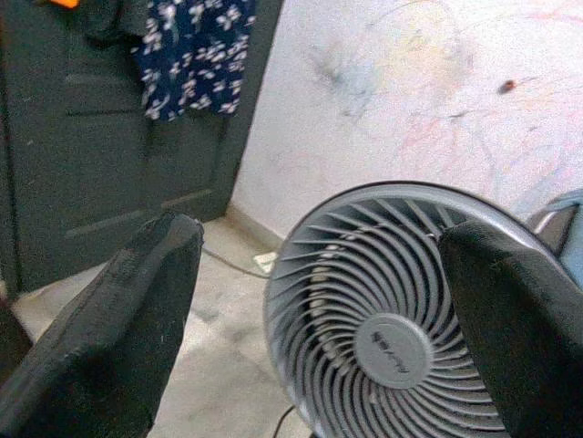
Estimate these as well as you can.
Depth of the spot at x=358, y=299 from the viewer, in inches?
12.2 inches

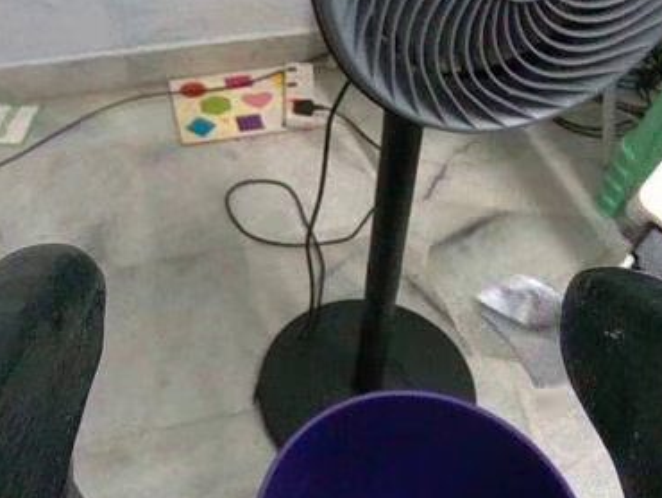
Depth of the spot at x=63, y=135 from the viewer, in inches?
48.5 inches

